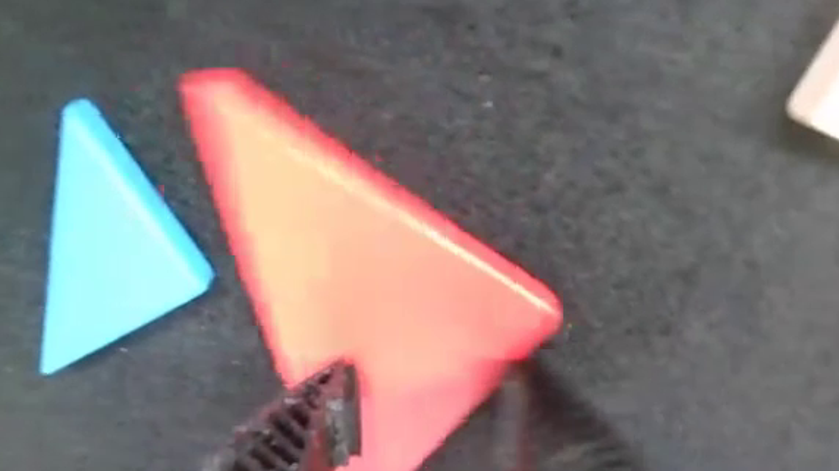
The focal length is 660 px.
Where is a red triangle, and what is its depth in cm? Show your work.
Position in the image: (355, 273)
Opposite edges: (207, 176), (460, 423)
Size in pixels = √((460 - 207)² + (423 - 176)²) = 354 px
Physical size ≈ 6.6 cm
Distance from the camera = focal length · physical size / size in pixels = 660 · 6.6 / 354 = 12.3 cm
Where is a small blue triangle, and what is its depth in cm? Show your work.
Position in the image: (126, 264)
Opposite edges: (52, 235), (197, 248)
Size in pixels = √((197 - 52)² + (248 - 235)²) = 146 px
Physical size ≈ 2.5 cm
Distance from the camera = focal length · physical size / size in pixels = 660 · 2.5 / 146 = 11.3 cm
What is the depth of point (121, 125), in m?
0.11
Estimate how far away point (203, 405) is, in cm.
13.6
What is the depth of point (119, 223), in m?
0.11
